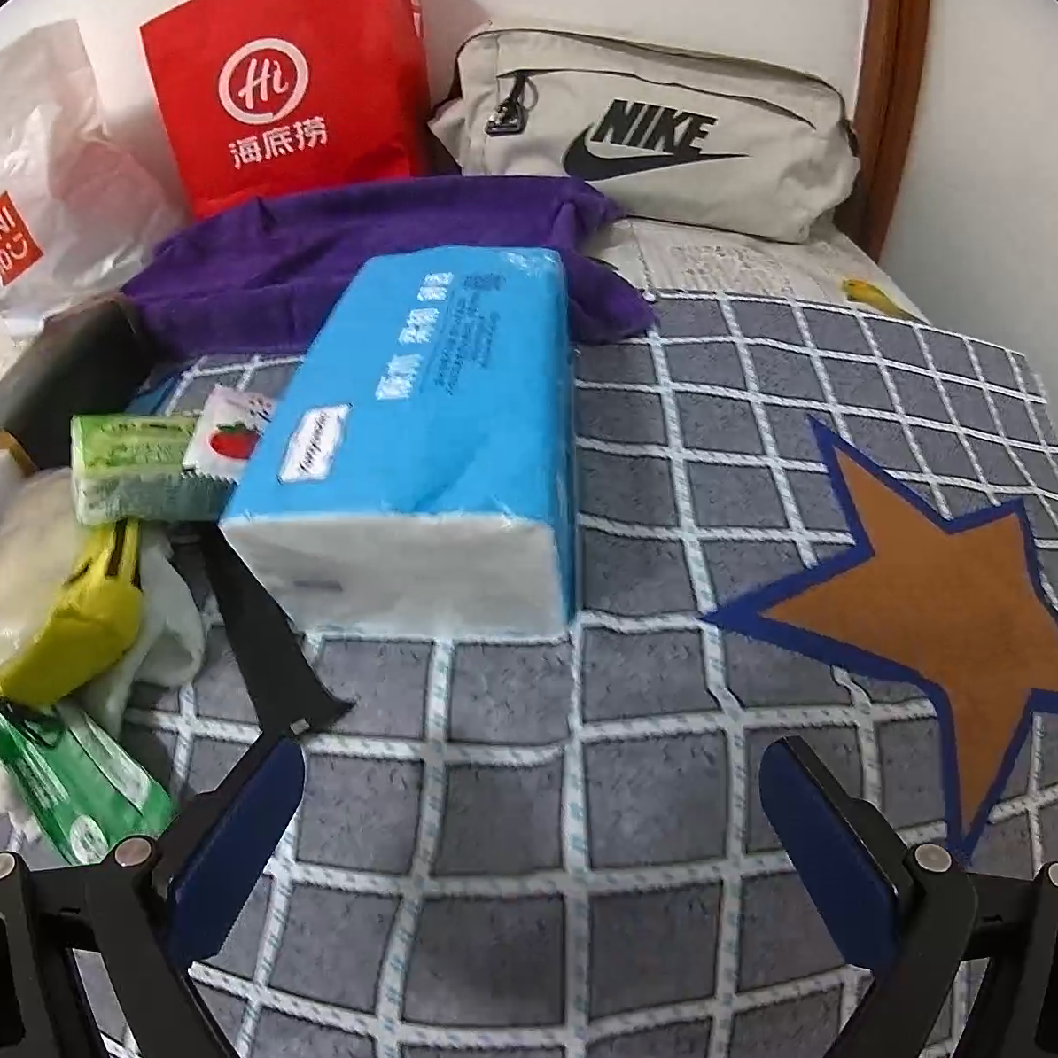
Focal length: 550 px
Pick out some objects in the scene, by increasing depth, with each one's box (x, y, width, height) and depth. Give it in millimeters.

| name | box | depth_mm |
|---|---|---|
| blue tissue pack | [221, 246, 354, 391] | 126 |
| green tissue pack | [71, 415, 161, 110] | 144 |
| white plastic bag | [75, 525, 131, 214] | 146 |
| black strap | [200, 525, 154, 217] | 150 |
| purple cloth | [124, 175, 531, 182] | 293 |

